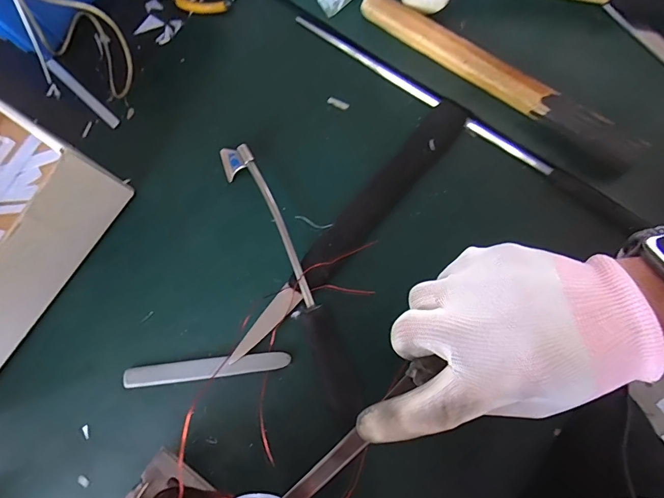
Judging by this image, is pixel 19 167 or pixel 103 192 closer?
pixel 103 192

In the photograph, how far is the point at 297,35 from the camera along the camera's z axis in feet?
1.21

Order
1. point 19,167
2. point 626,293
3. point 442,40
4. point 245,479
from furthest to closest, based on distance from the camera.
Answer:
point 19,167, point 442,40, point 245,479, point 626,293

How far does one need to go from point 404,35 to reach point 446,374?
0.946 ft

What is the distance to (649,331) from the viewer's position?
7.79 inches

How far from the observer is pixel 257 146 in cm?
35.4

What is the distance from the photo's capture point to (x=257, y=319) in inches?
12.63

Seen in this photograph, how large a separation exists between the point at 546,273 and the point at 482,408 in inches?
3.07

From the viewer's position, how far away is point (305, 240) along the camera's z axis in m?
0.33

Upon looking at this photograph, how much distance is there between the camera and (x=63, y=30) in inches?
15.46

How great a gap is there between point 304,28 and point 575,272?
30.8cm

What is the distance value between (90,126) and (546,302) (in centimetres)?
40.2

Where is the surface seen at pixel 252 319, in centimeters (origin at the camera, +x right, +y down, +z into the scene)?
(-6.3, 5.6, 32.2)

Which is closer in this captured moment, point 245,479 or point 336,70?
point 245,479

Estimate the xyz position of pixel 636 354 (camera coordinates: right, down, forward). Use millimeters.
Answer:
(151, 52, 200)

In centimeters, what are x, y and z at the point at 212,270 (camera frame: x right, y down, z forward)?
(-10.0, 1.8, 33.7)

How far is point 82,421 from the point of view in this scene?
1.048 feet

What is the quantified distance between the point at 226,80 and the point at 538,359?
0.34 meters

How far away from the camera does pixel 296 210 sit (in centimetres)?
33.8

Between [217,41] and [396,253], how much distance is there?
262 millimetres

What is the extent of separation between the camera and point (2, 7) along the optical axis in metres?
0.33

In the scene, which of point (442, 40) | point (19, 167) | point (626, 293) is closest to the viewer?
point (626, 293)

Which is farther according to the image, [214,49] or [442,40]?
[214,49]
